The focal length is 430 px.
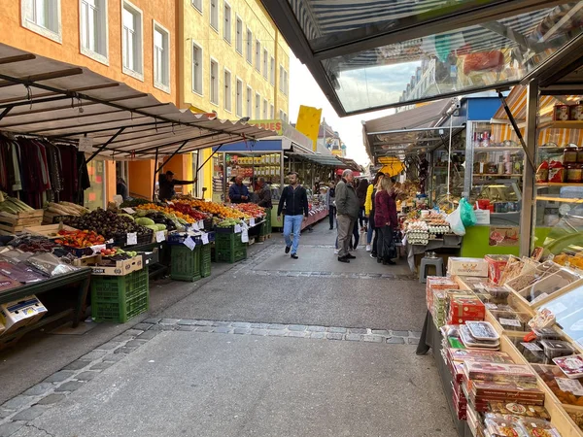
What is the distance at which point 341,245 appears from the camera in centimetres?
973

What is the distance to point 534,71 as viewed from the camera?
13.7 ft

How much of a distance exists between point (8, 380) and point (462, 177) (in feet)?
33.8

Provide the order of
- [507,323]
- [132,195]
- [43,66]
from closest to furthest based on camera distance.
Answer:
[507,323] → [43,66] → [132,195]

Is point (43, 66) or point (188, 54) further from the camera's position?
point (188, 54)

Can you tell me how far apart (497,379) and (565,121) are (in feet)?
11.5

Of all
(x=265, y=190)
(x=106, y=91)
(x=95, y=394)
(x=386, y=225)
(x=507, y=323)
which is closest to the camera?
(x=507, y=323)

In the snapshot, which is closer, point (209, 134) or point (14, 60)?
point (14, 60)

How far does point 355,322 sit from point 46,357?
3463 mm

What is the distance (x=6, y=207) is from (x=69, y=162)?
2.30 metres

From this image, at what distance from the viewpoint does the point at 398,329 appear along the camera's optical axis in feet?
17.2

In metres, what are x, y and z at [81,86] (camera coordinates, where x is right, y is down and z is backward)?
(-2.49, -1.56, -5.11)

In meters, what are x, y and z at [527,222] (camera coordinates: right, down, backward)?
(2.70, 0.05, -4.95)

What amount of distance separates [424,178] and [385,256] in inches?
325

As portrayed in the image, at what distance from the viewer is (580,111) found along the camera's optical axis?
4691 millimetres

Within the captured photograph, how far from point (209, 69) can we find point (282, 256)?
12717mm

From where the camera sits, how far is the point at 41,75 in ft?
15.1

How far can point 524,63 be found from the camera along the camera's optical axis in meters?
3.98

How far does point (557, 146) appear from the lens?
518 cm

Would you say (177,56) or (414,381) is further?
(177,56)

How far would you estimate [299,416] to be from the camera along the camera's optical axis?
329 centimetres

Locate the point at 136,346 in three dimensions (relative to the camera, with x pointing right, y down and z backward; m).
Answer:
(-1.69, 1.39, -4.71)

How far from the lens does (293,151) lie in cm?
1530
